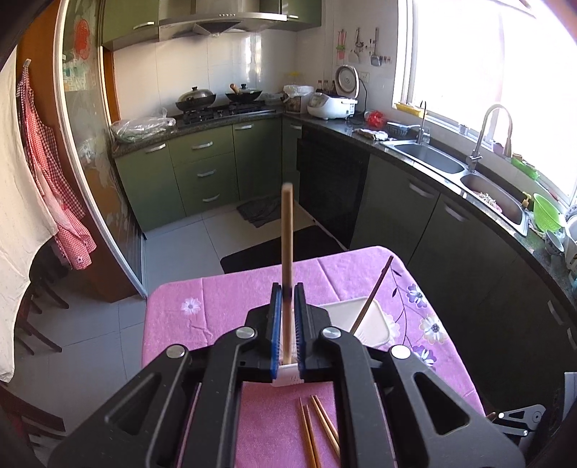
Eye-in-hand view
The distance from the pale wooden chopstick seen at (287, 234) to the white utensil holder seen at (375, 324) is 173mm.
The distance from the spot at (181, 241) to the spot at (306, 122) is 1264mm.
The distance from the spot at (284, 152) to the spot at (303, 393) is 1699mm.
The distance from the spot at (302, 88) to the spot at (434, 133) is 966mm.
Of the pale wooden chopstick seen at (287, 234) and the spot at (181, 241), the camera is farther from the spot at (181, 241).
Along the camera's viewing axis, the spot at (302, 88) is 1347mm out.
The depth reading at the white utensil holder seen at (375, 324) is 224mm.
